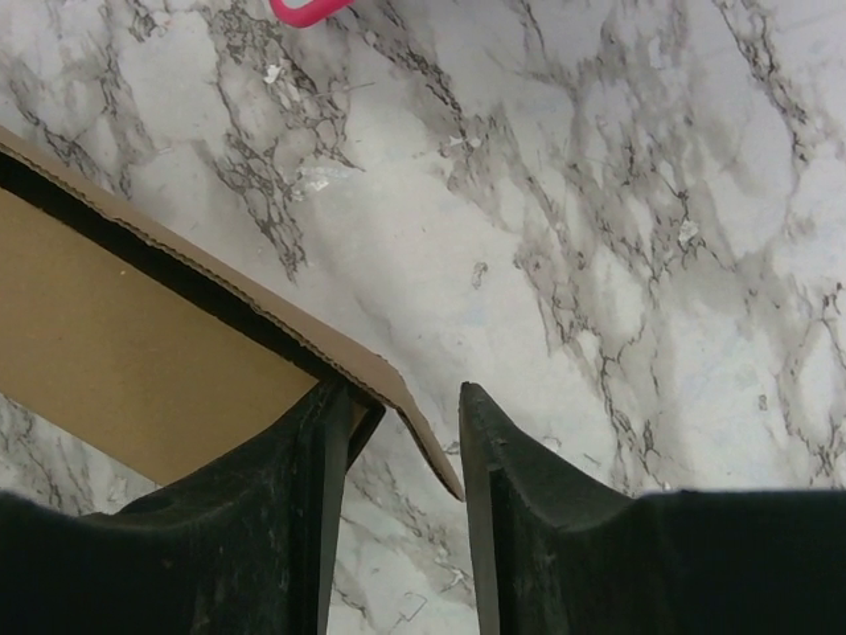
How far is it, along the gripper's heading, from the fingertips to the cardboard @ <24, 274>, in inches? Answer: 1.0 in
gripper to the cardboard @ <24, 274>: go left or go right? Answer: left
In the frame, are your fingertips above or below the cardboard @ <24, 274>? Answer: below
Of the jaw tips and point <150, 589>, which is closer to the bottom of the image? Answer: point <150, 589>
